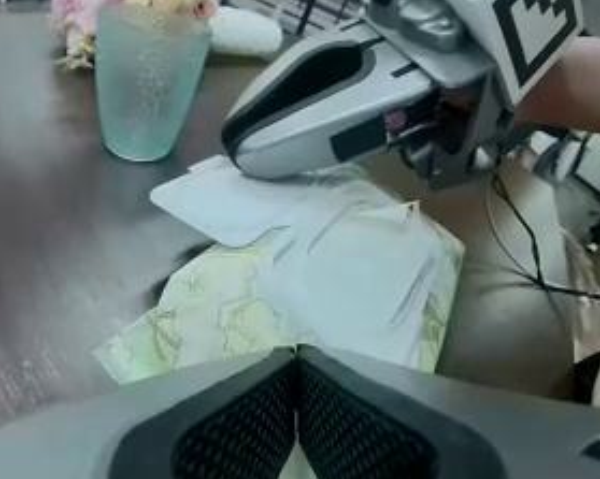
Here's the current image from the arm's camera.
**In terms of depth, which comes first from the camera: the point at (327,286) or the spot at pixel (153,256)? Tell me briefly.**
The point at (327,286), it seems.

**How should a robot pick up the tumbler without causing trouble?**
Grip it gently around its sides and keep it upright, in case it holds something or could crack.

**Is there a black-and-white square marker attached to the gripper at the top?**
Yes, there is.

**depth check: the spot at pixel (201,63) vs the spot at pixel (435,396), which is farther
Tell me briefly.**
Probably the spot at pixel (201,63).

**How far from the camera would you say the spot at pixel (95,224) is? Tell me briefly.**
Depth: 16.8 centimetres.

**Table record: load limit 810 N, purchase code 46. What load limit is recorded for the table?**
810 N

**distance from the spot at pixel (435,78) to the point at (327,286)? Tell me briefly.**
10.7 centimetres

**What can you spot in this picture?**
There's a translucent tumbler, some flowers, crumpled white and patterned green material, cables, and robotic grippers on a dark table.

